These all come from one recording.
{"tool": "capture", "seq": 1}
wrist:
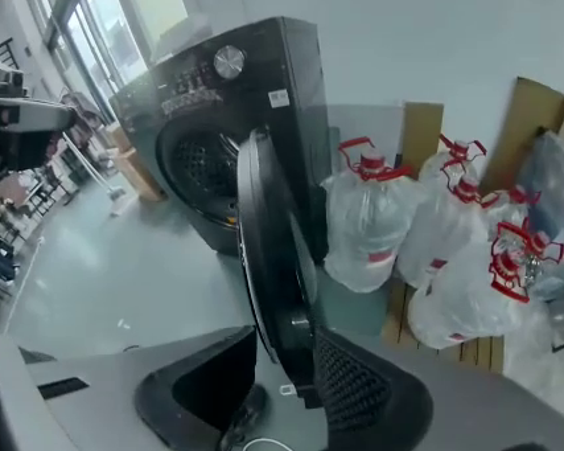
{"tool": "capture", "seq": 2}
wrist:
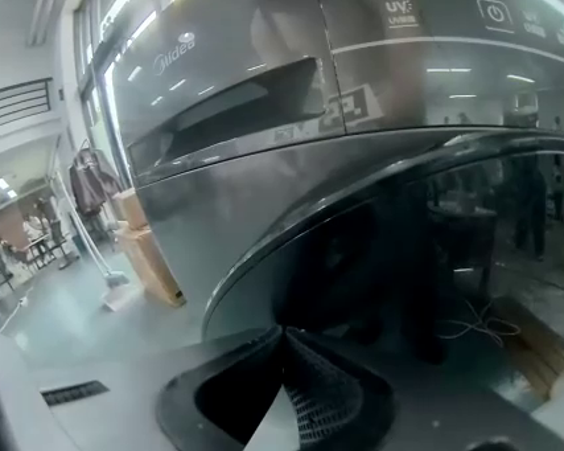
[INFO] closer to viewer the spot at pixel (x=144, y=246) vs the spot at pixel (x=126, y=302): The spot at pixel (x=144, y=246).
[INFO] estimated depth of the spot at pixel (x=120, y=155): 234 centimeters.
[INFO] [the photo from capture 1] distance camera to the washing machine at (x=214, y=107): 41 centimeters.
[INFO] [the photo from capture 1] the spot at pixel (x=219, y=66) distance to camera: 32 centimeters.
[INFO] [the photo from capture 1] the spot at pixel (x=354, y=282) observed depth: 73 centimeters.
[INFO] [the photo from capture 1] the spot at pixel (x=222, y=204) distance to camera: 78 centimeters.
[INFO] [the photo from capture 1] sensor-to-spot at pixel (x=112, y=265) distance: 122 centimeters.
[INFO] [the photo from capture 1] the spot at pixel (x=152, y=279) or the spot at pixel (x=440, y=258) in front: The spot at pixel (x=440, y=258).
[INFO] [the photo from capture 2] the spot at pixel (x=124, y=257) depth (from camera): 194 centimeters.
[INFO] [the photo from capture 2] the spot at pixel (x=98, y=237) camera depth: 286 centimeters.
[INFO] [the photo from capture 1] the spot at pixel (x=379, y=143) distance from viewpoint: 88 centimeters.
